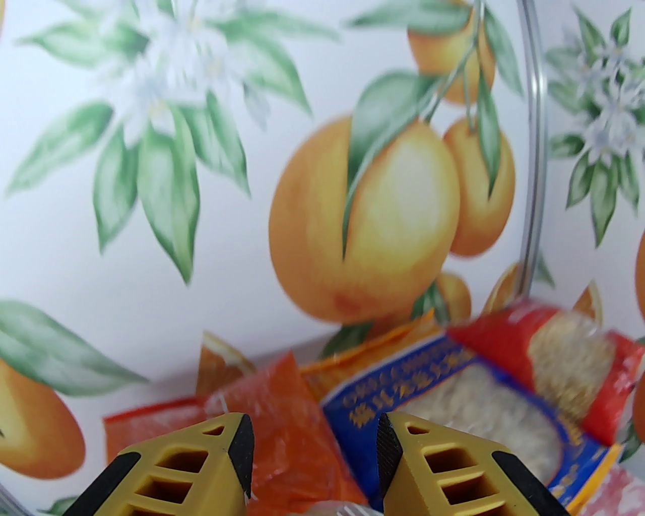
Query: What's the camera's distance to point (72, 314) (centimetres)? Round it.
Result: That's 31 centimetres.
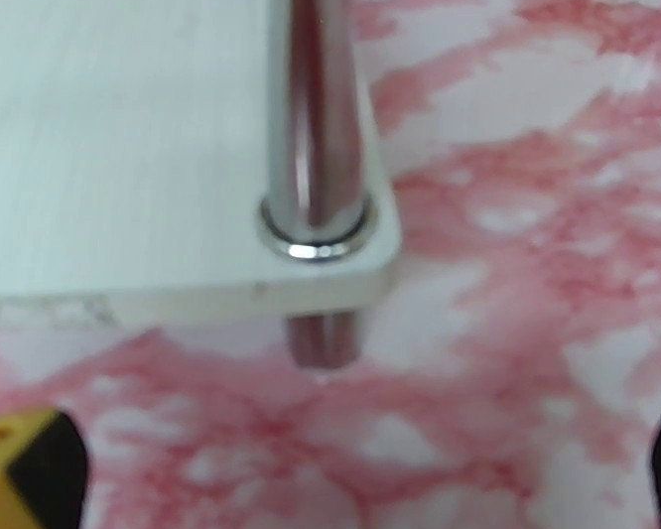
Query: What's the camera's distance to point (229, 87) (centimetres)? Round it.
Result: That's 20 centimetres.
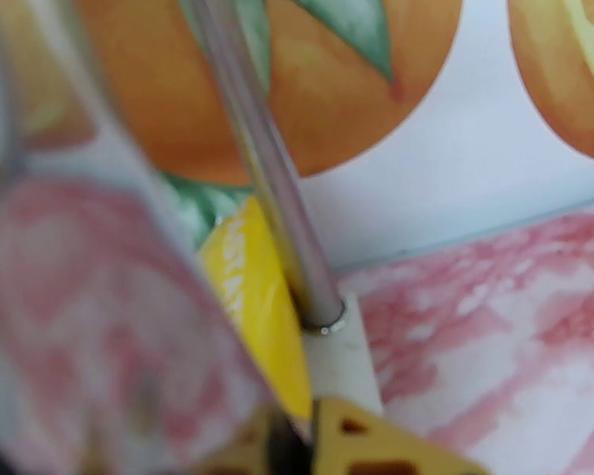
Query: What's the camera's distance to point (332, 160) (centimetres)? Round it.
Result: That's 35 centimetres.
